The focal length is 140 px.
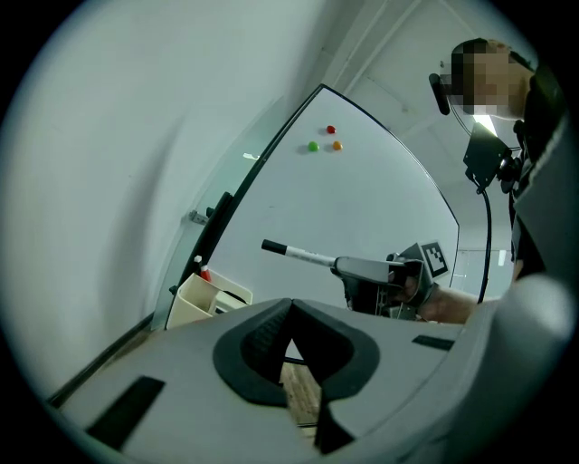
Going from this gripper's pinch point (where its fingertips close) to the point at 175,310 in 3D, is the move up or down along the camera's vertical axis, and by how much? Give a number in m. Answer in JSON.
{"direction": "down", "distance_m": 0.072}

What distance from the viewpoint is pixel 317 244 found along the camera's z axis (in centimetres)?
32.1

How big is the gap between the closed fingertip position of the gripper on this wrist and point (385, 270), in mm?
135

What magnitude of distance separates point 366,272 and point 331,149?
345 millimetres

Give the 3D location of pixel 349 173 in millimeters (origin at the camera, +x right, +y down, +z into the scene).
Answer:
(177, -165, 354)

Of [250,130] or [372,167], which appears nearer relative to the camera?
[372,167]

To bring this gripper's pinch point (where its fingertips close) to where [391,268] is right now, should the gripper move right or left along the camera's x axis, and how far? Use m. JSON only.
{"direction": "right", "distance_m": 0.136}

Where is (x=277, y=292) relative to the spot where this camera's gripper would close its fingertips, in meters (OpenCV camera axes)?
(-0.031, 0.086, 0.186)

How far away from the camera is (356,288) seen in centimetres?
19.5

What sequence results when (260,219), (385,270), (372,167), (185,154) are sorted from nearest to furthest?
(385,270)
(260,219)
(372,167)
(185,154)

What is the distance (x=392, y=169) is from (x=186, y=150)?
90.4 cm

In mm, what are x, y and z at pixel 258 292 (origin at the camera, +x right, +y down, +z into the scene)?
(-65, 137, 288)

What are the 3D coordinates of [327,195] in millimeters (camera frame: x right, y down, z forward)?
(100, -92, 334)

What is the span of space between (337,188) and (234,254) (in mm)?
302

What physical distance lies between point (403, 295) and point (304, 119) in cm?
48.3

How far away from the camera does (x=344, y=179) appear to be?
0.35 m

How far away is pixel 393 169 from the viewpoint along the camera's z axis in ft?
1.30

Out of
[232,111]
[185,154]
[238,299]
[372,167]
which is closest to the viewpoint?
[238,299]

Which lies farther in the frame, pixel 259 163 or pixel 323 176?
pixel 323 176

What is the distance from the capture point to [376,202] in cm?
36.7

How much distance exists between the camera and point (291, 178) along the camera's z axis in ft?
1.05

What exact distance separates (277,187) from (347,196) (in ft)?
0.63

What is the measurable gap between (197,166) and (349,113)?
2.702ft

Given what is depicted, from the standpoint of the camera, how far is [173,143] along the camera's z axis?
42.5cm

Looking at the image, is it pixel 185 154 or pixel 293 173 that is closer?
pixel 293 173

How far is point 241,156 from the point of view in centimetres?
100.1

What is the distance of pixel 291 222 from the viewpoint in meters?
0.31
